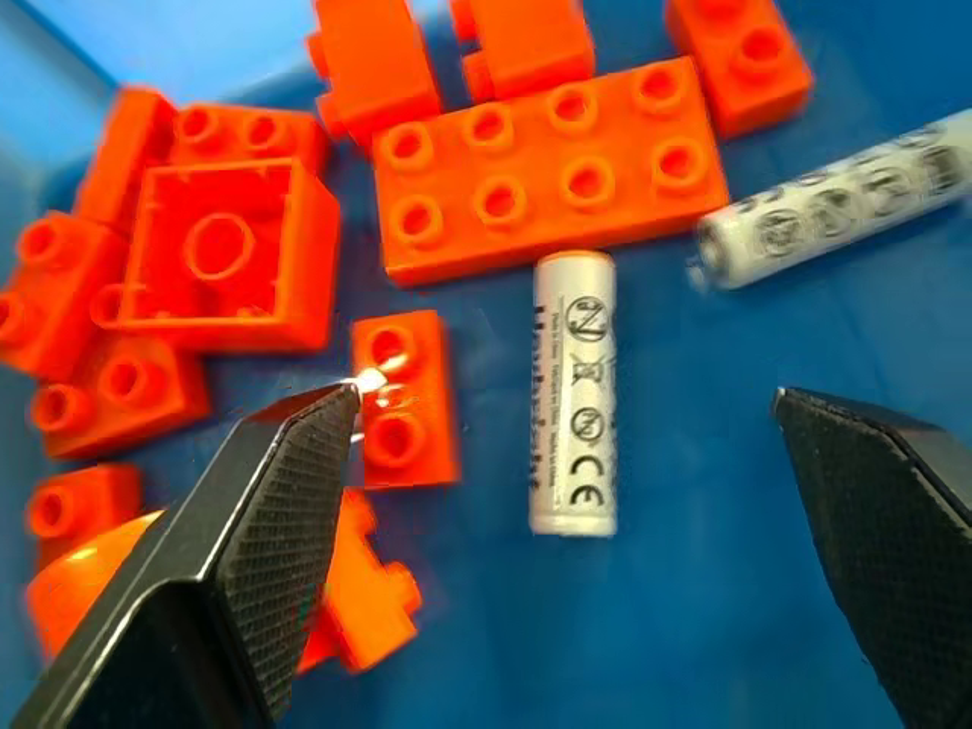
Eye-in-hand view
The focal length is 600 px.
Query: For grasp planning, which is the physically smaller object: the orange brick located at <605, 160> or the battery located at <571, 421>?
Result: battery
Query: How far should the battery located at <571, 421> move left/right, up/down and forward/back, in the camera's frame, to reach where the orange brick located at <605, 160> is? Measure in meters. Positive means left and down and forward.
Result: -0.008, -0.048, +0.008
